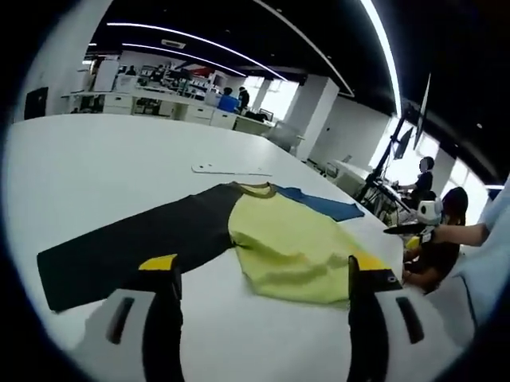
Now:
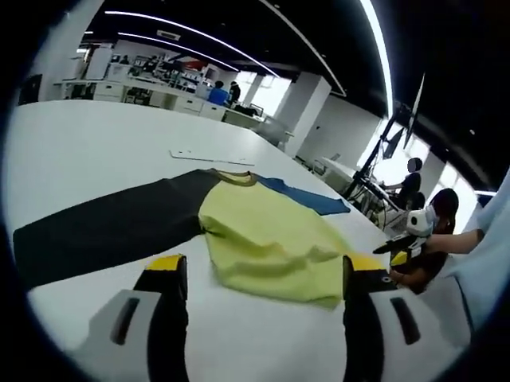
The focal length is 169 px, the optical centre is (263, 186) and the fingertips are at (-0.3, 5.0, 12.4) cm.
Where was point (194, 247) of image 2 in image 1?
[226, 261]
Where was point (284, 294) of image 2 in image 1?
[308, 299]
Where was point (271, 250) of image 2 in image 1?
[296, 259]
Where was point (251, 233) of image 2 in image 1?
[275, 244]
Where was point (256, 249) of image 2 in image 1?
[283, 259]
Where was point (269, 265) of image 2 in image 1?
[294, 273]
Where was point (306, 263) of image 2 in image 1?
[326, 269]
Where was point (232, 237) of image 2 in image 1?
[259, 249]
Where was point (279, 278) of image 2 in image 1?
[303, 284]
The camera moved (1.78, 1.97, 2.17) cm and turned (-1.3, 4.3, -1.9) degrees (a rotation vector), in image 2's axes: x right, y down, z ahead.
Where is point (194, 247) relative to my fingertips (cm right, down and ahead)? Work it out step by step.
Same point in image 1: (226, 261)
Lens distortion: too large to triangulate
Depth ~ 19.8 cm
Right of the camera ~ -9.1 cm
Down from the camera ~ 8.0 cm
From the fingertips = (right, down, depth) - fingertips = (-9.1, 8.0, 19.8) - (-0.3, 5.0, 12.4) = (-8.8, 3.0, 7.4) cm
Is that point where the fingertips would close? no
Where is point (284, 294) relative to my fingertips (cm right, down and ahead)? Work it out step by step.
Same point in image 1: (308, 299)
Lens distortion: too large to triangulate
Depth ~ 18.7 cm
Right of the camera ~ 2.8 cm
Down from the camera ~ 14.2 cm
From the fingertips = (right, down, depth) - fingertips = (2.8, 14.2, 18.7) - (-0.3, 5.0, 12.4) = (3.1, 9.2, 6.3) cm
Is that point where the fingertips would close? no
